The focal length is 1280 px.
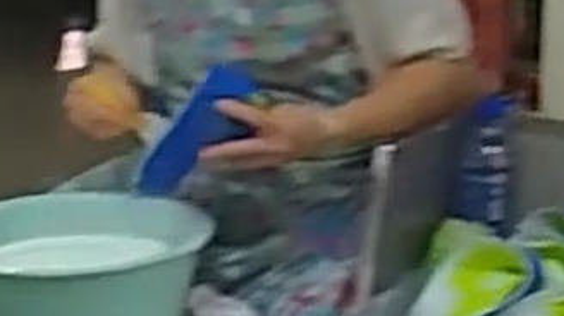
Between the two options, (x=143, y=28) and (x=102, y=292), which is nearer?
(x=102, y=292)

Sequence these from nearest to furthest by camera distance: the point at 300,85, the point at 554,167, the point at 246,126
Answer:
1. the point at 246,126
2. the point at 300,85
3. the point at 554,167

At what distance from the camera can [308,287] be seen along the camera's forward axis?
161.0cm

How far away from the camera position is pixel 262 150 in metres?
1.49

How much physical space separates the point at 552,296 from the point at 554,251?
0.13 metres

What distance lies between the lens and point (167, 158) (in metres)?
1.49

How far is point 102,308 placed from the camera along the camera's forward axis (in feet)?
4.98

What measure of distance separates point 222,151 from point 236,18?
199 mm

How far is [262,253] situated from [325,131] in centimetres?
19.5

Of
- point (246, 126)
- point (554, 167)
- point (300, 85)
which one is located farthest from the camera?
point (554, 167)

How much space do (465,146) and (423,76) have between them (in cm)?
19.6

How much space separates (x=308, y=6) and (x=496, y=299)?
1.456 ft

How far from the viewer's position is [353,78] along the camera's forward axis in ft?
5.39

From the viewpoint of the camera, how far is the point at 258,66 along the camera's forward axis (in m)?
1.61

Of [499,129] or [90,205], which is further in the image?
[499,129]

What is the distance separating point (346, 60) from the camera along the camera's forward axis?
1.62 meters

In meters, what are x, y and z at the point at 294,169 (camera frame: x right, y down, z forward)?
(0.017, 0.014, 1.644)

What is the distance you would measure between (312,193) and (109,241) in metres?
0.26

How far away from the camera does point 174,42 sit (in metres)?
1.65

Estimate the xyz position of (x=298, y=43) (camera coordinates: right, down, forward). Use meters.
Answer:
(0.021, -0.144, 1.606)

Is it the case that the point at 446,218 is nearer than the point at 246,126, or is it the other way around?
the point at 246,126

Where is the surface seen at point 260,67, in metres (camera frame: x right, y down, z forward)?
(-0.027, -0.114, 1.614)

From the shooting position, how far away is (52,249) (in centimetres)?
158.4
